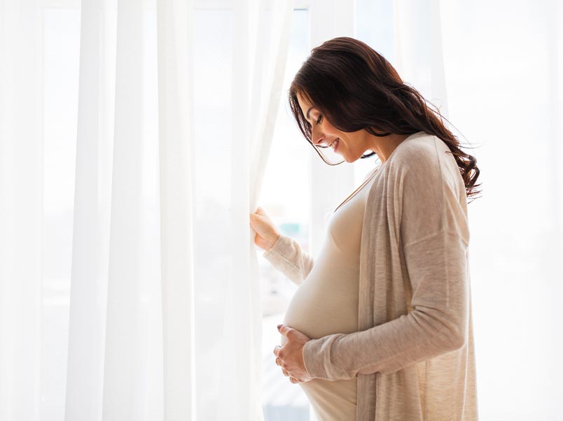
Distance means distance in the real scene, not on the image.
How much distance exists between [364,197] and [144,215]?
0.52 m

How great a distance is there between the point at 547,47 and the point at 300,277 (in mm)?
843

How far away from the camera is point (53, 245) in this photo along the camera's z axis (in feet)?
3.64

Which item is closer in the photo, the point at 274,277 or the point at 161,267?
the point at 161,267

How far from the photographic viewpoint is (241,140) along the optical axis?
1019 millimetres

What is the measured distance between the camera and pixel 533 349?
1.09 metres

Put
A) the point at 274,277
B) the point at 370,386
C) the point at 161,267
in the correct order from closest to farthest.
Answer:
the point at 370,386 → the point at 161,267 → the point at 274,277

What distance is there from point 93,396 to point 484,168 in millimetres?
1089

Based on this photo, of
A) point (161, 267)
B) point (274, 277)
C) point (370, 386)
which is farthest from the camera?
point (274, 277)

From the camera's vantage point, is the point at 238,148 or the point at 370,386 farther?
the point at 238,148

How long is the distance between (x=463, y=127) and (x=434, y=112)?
0.24 meters

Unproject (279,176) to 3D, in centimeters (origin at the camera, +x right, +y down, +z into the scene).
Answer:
(-1, -9, 125)

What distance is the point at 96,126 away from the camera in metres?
1.05

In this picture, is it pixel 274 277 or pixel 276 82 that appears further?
pixel 274 277

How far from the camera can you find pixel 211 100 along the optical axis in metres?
1.03

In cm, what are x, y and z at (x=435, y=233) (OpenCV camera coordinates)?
(24, 4, 71)

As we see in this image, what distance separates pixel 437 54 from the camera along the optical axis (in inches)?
41.7

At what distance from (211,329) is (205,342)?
0.11ft

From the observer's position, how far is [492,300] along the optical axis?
109cm

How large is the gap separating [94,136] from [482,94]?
945 millimetres

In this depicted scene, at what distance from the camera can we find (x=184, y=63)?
1.04 meters

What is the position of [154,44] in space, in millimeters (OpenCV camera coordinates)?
(-306, -400, 1076)

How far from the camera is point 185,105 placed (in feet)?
3.38
